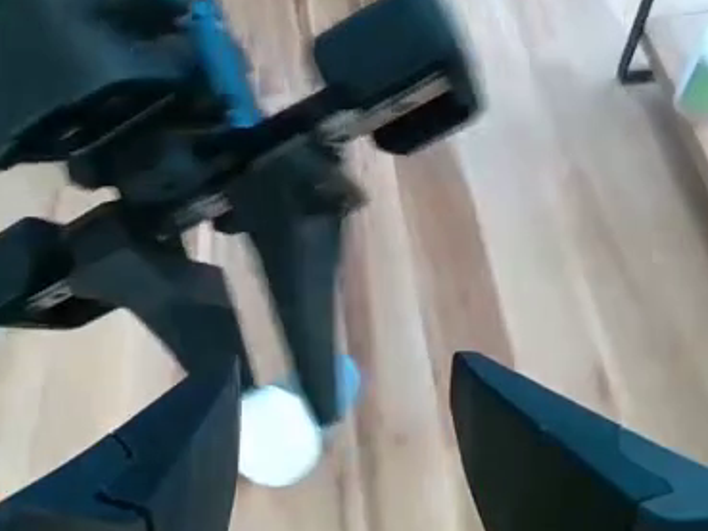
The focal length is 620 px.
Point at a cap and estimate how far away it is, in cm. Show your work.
Location: (277, 436)
Opposite edges: (279, 486), (283, 388)
Apparent span = √((283 - 279)² + (486 - 388)²) = 98 px
Physical span ≈ 3.0 cm
Depth = focal length · physical span / apparent span = 620 · 3.0 / 98 = 19.0 cm
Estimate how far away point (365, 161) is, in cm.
41.6
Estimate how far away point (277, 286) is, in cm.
19.2
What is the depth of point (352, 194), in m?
0.213
